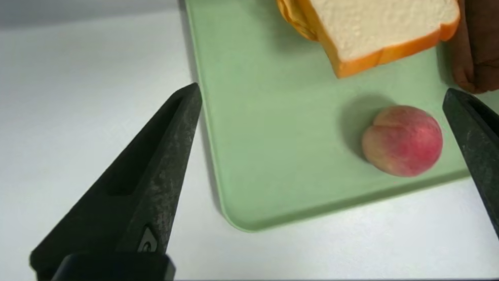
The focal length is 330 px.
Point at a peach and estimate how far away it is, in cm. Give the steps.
Location: (403, 138)
Opposite edges: (374, 120), (433, 163)
Size in pixels = √((433 - 374)² + (163 - 120)²) = 73 px
Actual size ≈ 6.8 cm
Distance = focal length × actual size / size in pixels = 330 × 6.8 / 73 = 30.7 cm
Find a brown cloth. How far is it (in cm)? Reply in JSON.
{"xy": [491, 42], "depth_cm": 33.3}
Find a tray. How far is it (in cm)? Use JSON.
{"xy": [288, 115], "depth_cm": 33.8}
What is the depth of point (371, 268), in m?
0.367
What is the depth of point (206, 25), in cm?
31.7
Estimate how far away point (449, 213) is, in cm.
38.7
